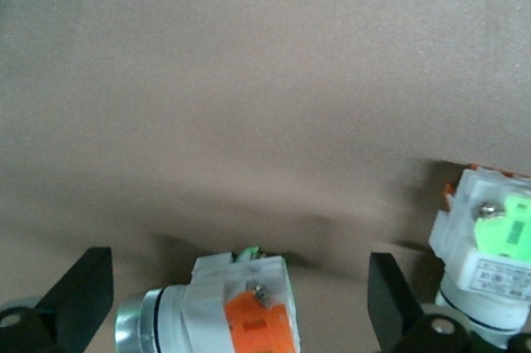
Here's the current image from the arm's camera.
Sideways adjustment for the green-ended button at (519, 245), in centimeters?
8.7 cm right

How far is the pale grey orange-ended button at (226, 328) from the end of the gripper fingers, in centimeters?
around 2.3 cm

